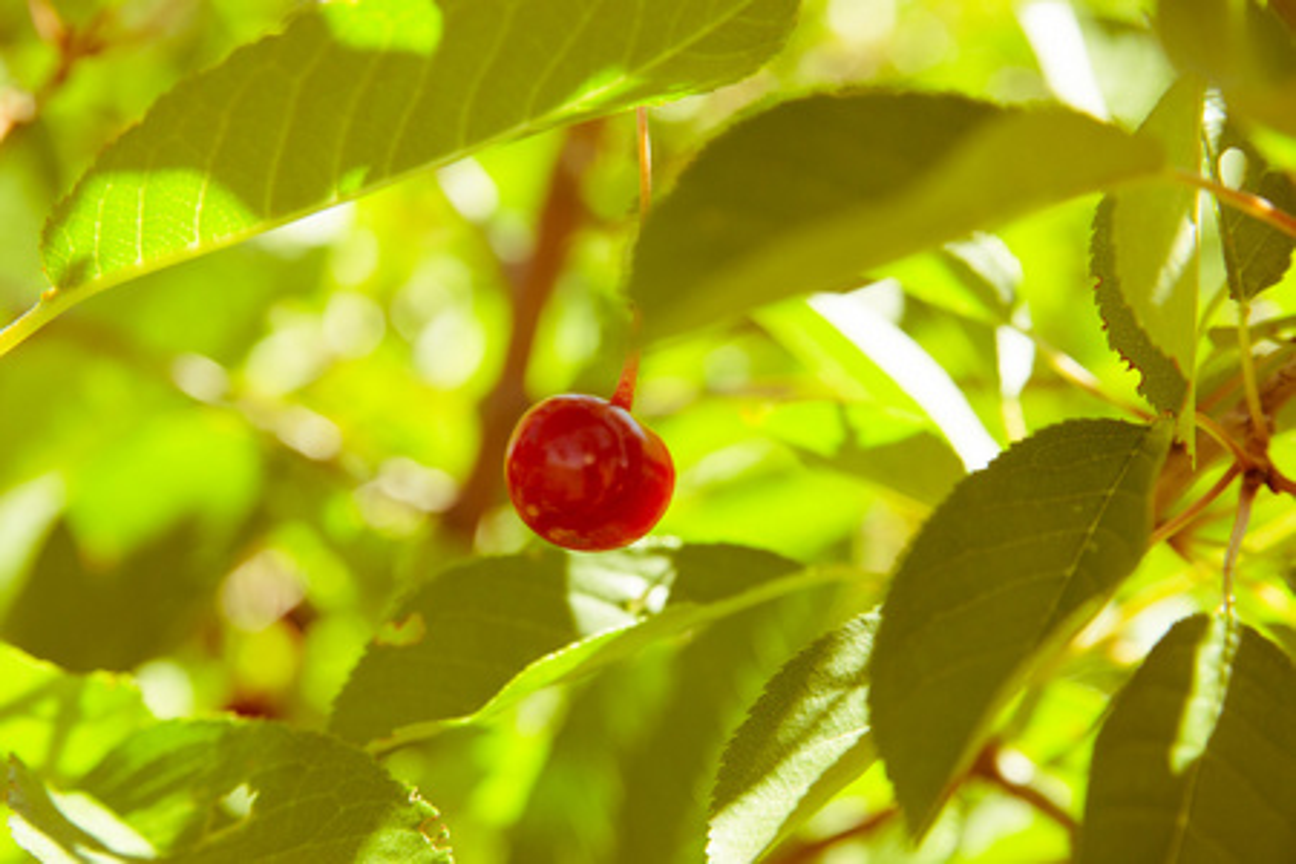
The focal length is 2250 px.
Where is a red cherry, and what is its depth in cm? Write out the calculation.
Pixel: (588, 473)
Opposite edges: (514, 436), (663, 511)
Apparent size = sqrt((663 - 514)^2 + (511 - 436)^2) = 167 px
True size: about 2.1 cm
Distance = focal length * true size / apparent size = 2250 * 2.1 / 167 = 28.3 cm
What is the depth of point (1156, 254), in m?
0.24
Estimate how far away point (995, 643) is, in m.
0.23
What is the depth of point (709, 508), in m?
0.40
